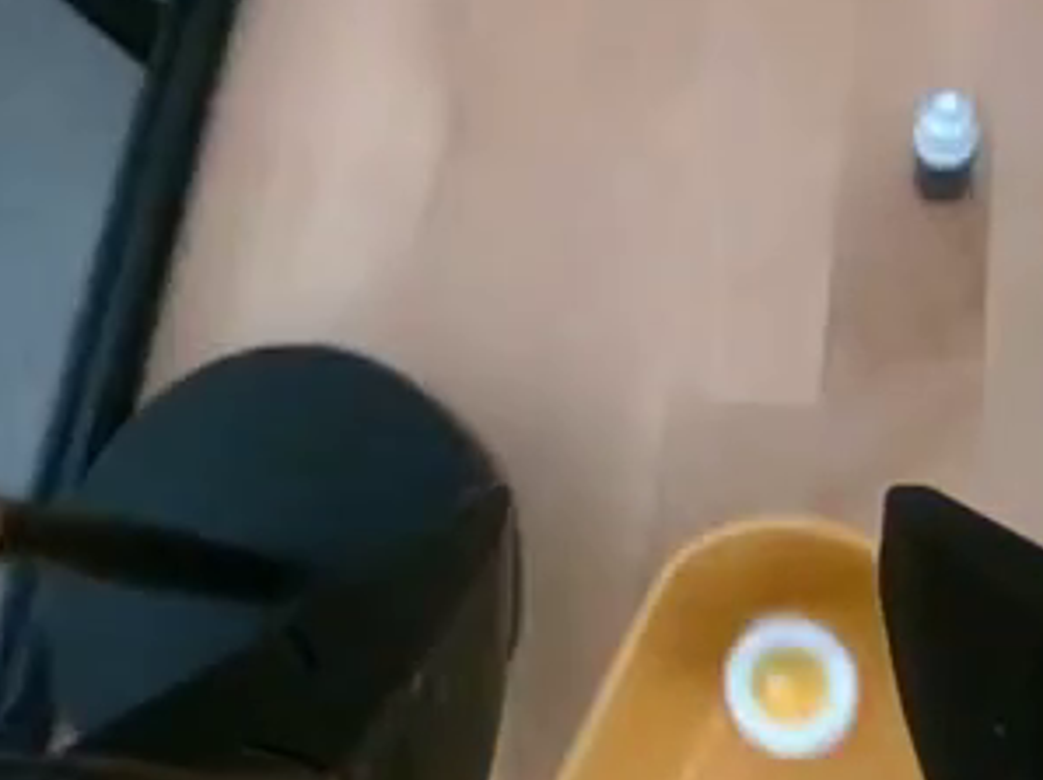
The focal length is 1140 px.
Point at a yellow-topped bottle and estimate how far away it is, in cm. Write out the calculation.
Location: (789, 687)
Endpoints: (791, 613), (791, 757)
Apparent size = 757 - 613 = 144 px
Physical size ≈ 2.9 cm
Depth = focal length * physical size / apparent size = 1140 * 2.9 / 144 = 23.0 cm
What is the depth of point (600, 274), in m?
0.38
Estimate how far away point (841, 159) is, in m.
0.37
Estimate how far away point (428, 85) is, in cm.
41.7
